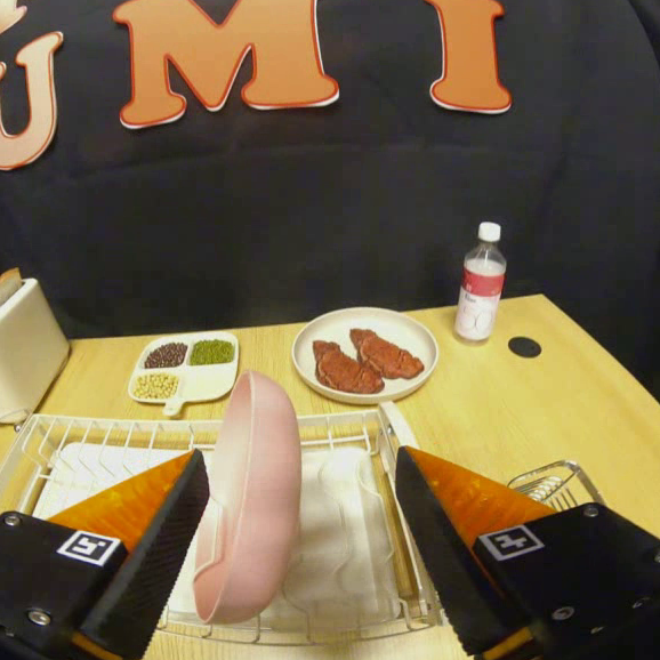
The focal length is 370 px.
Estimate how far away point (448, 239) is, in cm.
58.9
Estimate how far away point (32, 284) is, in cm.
45.3
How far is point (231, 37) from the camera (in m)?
0.404
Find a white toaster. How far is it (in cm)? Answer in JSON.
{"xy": [0, 359], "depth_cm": 35.0}
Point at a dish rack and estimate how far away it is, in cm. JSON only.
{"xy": [346, 553], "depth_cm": 23.2}
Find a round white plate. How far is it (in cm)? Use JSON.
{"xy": [396, 327], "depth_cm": 51.6}
